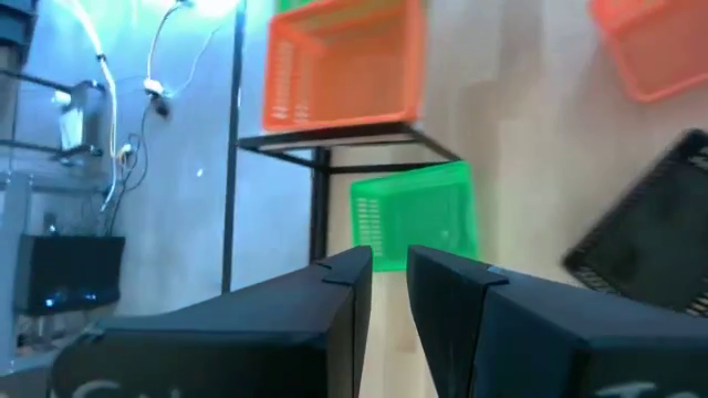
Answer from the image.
Compute the norm of the vector from the spot at <660, 133> to the spot at <412, 92>. Measure in cm. 25.0 cm
depth of the spot at <475, 282>
Measure in cm. 6.4 cm
At what distance from the camera does the spot at <664, 32> appear? Measure in cm. 34.5 cm
does the camera sit more than 60 cm from the spot at <412, 92> no
how about the spot at <660, 133>, is it farther than 80 cm from the camera no
How far does the camera sit from the spot at <673, 296>? Measure in cm. 32.6 cm
Compute the depth of the spot at <94, 194> in camera coordinates. Measure in cm. 209.0 cm
camera to the spot at <540, 140> distance pls
Measure in cm. 39.6 cm
